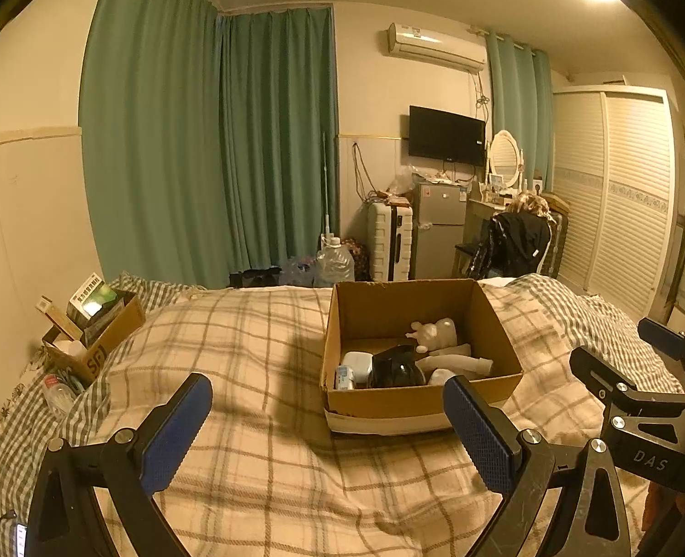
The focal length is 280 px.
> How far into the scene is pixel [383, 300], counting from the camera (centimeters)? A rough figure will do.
41 centimeters.
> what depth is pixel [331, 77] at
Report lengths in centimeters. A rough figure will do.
184 centimeters.
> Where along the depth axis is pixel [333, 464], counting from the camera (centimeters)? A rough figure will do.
27 centimeters.
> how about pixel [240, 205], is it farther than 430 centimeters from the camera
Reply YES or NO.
NO.
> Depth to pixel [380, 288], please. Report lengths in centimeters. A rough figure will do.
40 centimeters.
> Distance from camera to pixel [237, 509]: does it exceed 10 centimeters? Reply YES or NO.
YES.
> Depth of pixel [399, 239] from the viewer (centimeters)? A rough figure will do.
196 centimeters.
